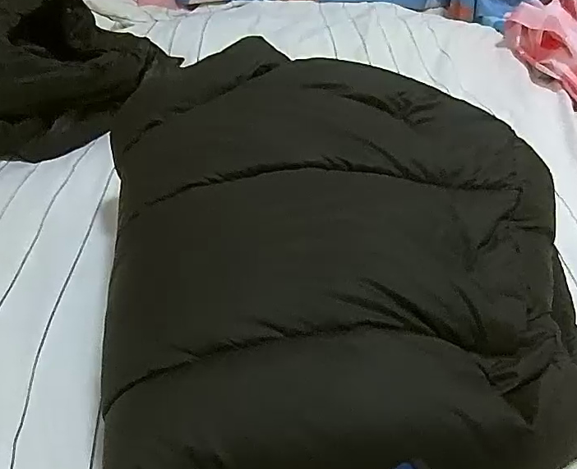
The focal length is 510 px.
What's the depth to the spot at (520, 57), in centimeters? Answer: 86.2 cm
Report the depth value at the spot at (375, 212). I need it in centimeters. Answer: 24.0 cm
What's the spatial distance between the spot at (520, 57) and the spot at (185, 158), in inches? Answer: 32.5 in
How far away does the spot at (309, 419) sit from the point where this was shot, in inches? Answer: 6.7 in
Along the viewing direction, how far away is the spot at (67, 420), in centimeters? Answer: 26.9 cm
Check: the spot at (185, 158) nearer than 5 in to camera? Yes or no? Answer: No
